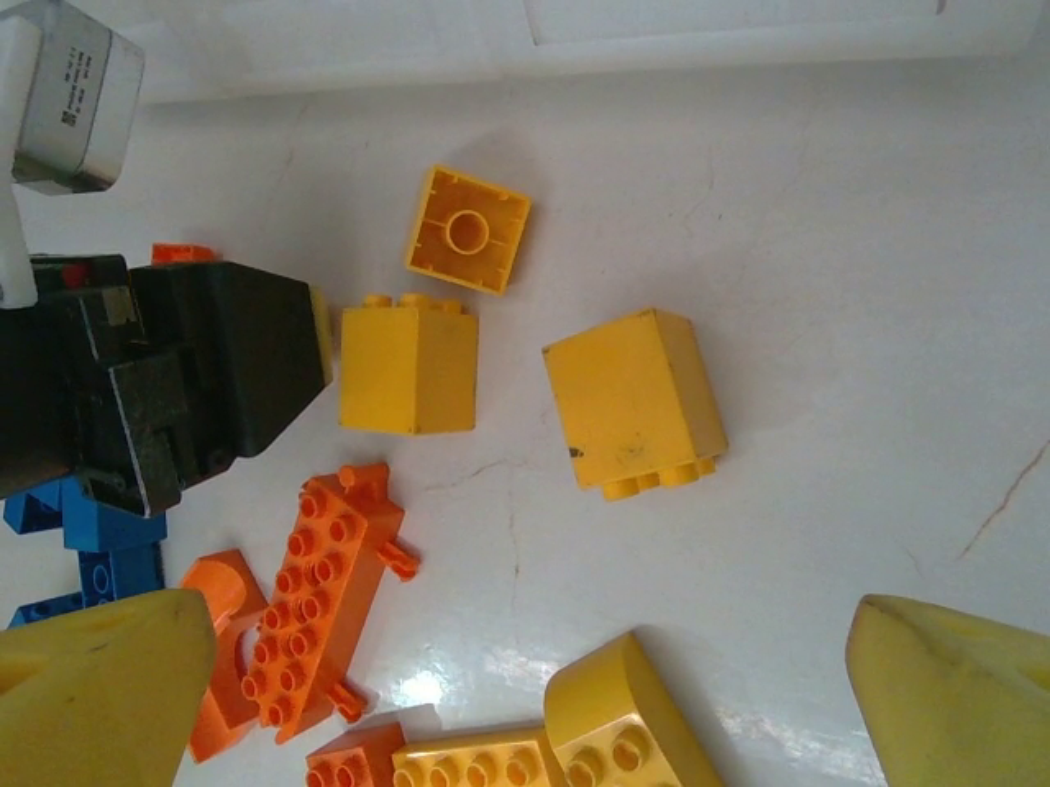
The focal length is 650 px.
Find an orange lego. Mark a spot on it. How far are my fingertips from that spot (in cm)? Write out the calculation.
Where the fingertips would meet: at (531, 623), depth: about 9.4 cm
Orange lego: at (345, 536), depth: about 21.7 cm
Ahead = object depth - fingertip depth = 21.7 - 9.4 = 12.3 cm
Right of the fingertips: about -6.1 cm
Down from the fingertips: about 1.5 cm
Distance = sqrt(ahead^2 + right^2 + down^2) = sqrt(12.3^2 + (-6.1)^2 + 1.5^2) = 13.8 cm
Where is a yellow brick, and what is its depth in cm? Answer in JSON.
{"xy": [629, 377], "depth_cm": 15.6}
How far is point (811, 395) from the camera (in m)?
0.164
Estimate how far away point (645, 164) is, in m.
0.186
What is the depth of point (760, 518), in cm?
17.1
